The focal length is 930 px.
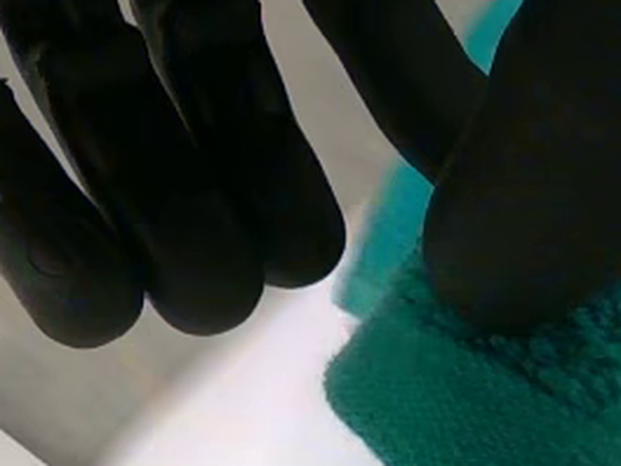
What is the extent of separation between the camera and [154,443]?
587 mm

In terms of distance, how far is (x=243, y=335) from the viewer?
0.61 meters

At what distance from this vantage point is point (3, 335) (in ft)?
1.95

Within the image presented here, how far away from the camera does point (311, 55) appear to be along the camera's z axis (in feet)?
1.92

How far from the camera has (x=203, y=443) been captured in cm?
52.6

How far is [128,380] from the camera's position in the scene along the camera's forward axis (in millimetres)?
615

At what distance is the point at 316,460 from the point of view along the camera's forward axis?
41.5cm
